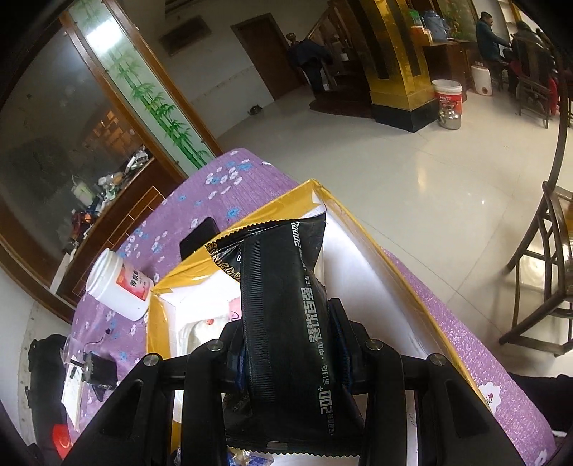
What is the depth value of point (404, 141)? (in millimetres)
1452 mm
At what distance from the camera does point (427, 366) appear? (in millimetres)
66 mm
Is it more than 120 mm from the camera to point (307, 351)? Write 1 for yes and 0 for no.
0
